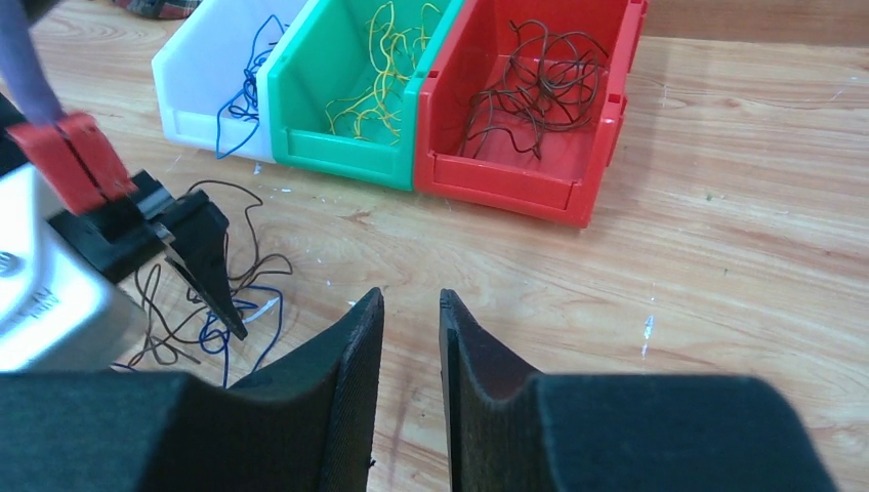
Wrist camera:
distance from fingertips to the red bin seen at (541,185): 15.6 centimeters
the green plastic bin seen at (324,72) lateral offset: left 8.3 centimeters
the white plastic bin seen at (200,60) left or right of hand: left
